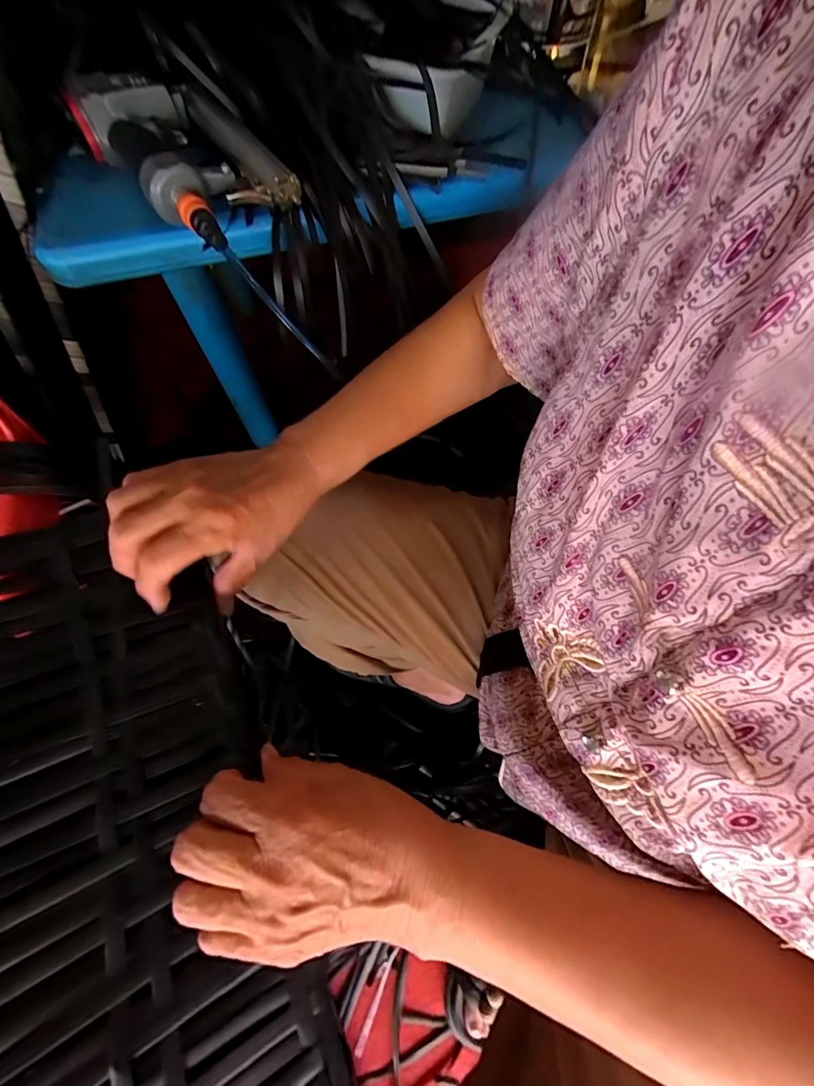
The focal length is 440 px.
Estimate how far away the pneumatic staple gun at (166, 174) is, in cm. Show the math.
Opposite edges: (68, 82), (300, 203)
Real span ≈ 26.8 cm
Span in the image = √((300 - 68)² + (203 - 82)²) = 262 px
Distance = focal length × real span / span in the image = 440 × 26.8 / 262 = 45.0 cm
